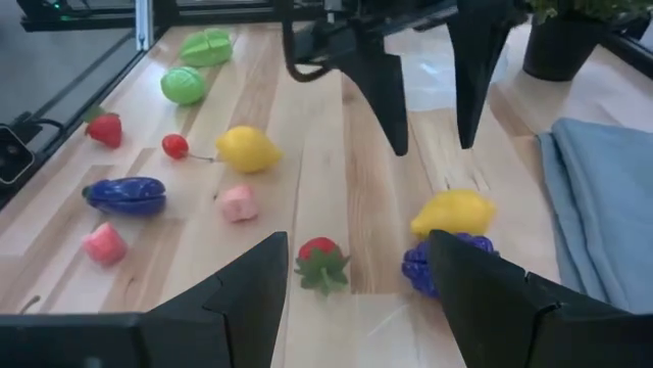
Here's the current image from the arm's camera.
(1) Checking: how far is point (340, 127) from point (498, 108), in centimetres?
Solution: About 19.1 centimetres
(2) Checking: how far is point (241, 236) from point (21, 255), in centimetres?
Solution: About 17.7 centimetres
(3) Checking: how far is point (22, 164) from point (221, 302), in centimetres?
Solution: About 38.3 centimetres
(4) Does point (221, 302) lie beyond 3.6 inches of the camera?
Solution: No
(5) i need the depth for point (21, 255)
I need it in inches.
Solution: About 10.5 inches
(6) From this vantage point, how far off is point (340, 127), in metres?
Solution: About 0.376 metres
